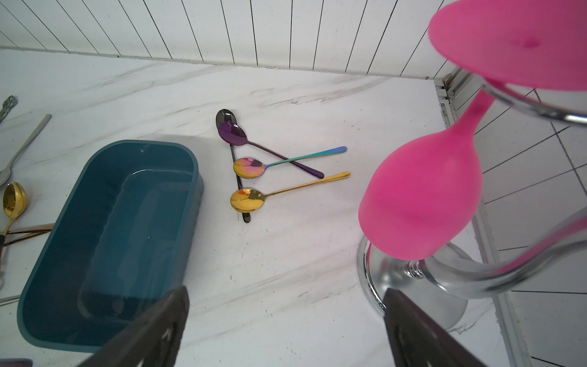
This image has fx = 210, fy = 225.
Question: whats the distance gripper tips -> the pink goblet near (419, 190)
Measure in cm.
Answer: around 11.7 centimetres

